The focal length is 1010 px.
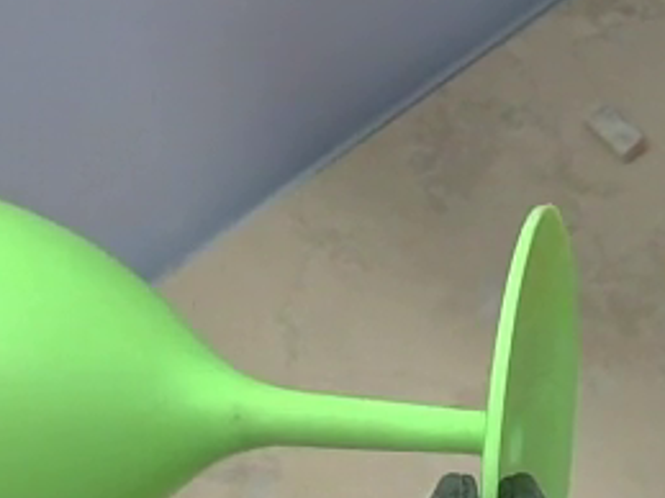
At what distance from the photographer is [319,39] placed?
85.3 centimetres

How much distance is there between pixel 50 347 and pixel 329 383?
546 millimetres

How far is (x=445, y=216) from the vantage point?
763mm

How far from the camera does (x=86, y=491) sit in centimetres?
17.4

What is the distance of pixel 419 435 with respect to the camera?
0.166 metres

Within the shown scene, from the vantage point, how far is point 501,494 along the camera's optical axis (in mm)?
129

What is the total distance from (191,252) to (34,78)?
19.6 cm

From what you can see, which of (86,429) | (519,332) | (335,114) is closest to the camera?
(519,332)

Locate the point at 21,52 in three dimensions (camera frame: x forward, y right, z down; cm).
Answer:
(75.6, -20.9, -13.2)

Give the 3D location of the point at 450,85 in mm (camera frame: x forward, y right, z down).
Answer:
(854, 100, -133)

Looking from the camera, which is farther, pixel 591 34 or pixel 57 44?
pixel 591 34

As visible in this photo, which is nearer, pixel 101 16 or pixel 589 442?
pixel 589 442

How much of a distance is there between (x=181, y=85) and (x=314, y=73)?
0.367 feet

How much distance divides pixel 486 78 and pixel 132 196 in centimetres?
30.1

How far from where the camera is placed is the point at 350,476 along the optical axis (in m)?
0.656

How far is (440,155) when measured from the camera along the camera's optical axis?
2.648 ft

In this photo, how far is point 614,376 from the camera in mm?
615

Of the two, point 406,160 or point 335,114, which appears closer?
point 406,160

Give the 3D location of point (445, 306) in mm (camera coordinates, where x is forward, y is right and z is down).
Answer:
(710, 80, 41)

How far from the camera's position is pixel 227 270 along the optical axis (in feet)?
2.723

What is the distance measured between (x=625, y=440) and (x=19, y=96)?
0.486m

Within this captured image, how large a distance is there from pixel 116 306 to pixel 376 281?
0.574 metres

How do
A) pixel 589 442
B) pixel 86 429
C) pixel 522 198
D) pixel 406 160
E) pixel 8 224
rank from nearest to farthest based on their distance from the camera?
pixel 86 429
pixel 8 224
pixel 589 442
pixel 522 198
pixel 406 160
